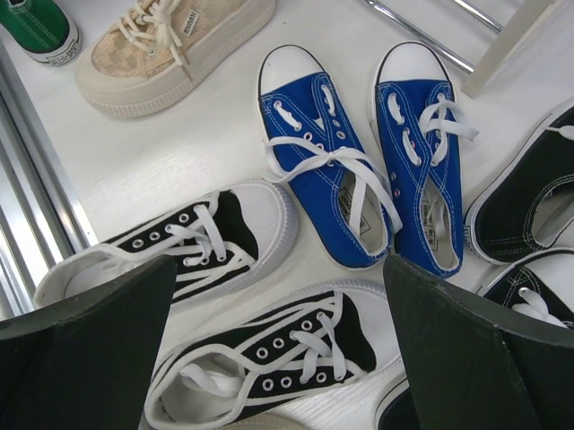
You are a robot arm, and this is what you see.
Question: In this photo, with respect to the green sneaker seen at 37,22, does the blue sneaker seen at 316,154 appear left or right? Return JSON.
Answer: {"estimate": "right"}

Question: Please determine whether the beige sneaker seen at 168,44 is within 19 cm of the gripper's fingertips in straight-line distance. Return JSON.
Answer: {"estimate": false}

Question: which way does the green sneaker seen at 37,22 move in the image to get to the blue sneaker seen at 316,154, up or down? Return JSON.
Answer: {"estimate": "down"}

Question: Looking at this image, if the gripper moves 7.5 cm forward, will the fingertips stop short of the blue sneaker seen at 316,154? Return JSON.
Answer: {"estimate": true}

